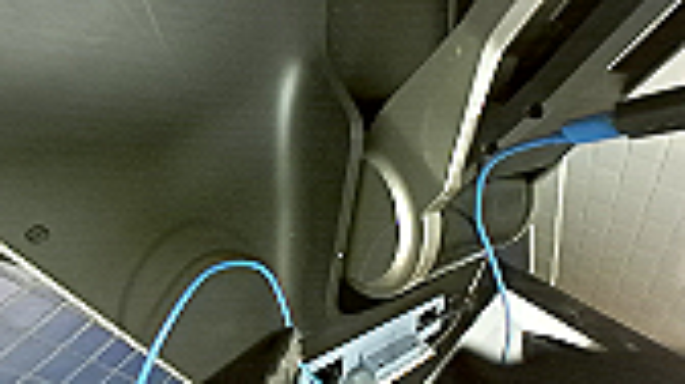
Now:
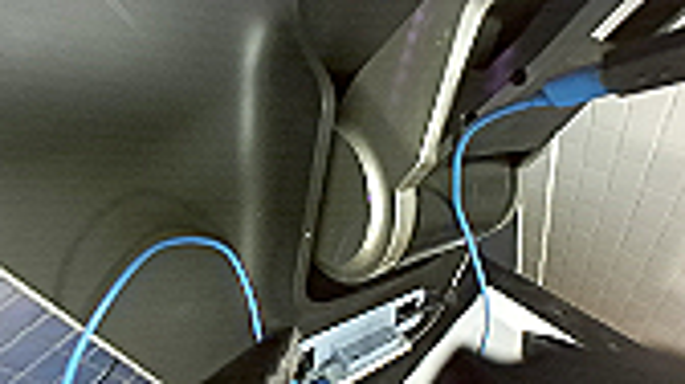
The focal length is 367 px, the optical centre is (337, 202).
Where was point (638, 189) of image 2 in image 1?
[650, 187]
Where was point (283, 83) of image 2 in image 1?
[314, 116]
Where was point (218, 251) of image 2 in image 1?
[256, 271]
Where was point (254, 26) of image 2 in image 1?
[288, 67]
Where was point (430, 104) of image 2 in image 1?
[454, 134]
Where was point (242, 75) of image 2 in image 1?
[277, 110]
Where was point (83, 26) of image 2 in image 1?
[142, 79]
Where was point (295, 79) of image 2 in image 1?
[326, 112]
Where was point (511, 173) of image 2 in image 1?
[527, 188]
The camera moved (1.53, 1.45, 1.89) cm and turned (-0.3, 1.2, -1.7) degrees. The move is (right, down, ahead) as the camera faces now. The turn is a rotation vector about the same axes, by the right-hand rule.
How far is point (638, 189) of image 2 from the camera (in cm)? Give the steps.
In image 1: (650, 187)
Lens distortion: small
Corrected for the turn = (650, 187) rotated by (0.3, -1.2, 1.7) degrees = (637, 194)
Parallax in y = 194 − 189 = 5 px, too small to triangulate
Estimated depth ≈ 100.0 cm
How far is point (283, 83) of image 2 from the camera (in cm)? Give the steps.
In image 1: (314, 116)
Lens distortion: small
Corrected for the turn = (314, 116) rotated by (0.3, -1.2, 1.7) degrees = (309, 113)
Parallax in y = 113 − 83 = 30 px
Pixels from centre = 113 − 202 = -89 px
Depth = (focal length × move down − pixels from centre × move ahead) / parallax = (367 × 1.45 − (-89) × 1.89) / 30 = (532.15 − (-168.21)) / 30 = 700.36 / 30 = 23.3 cm
